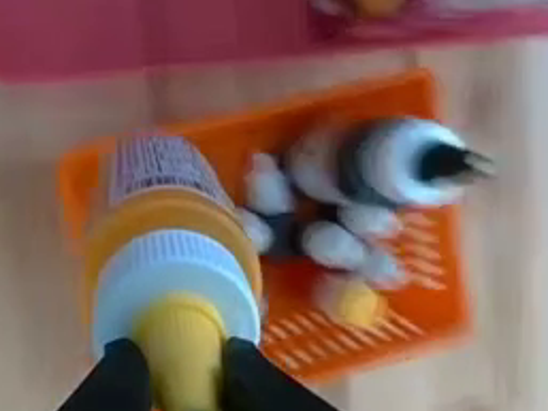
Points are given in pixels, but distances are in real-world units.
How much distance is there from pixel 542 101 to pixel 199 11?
18.0 centimetres

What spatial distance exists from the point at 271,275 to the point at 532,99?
160 mm

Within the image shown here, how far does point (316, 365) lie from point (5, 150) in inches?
6.27

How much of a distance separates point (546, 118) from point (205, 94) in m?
0.176

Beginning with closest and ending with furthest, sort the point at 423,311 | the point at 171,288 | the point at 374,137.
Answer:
1. the point at 171,288
2. the point at 374,137
3. the point at 423,311

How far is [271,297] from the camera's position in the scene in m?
0.328

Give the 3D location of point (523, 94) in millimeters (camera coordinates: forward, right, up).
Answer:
(376, 119, 53)

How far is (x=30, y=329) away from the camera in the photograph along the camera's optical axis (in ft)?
0.967

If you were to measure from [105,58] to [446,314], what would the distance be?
0.595 ft

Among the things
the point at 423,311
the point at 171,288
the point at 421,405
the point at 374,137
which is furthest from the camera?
the point at 421,405

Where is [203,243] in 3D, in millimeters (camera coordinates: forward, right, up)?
(120, -12, -7)

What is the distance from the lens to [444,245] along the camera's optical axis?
30.6cm

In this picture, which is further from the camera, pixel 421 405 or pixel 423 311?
pixel 421 405

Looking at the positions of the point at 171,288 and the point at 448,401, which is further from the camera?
the point at 448,401

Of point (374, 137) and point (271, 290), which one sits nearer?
point (374, 137)

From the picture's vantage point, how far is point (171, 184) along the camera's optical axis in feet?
0.450

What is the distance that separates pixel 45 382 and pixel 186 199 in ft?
0.671

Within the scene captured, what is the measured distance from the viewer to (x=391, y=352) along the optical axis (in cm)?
29.4

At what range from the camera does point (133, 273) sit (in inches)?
4.41

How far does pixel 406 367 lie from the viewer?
0.366 m

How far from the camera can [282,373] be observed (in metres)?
0.093

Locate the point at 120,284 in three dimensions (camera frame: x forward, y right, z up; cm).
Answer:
(11.2, -2.5, -1.3)

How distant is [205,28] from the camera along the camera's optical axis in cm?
31.4
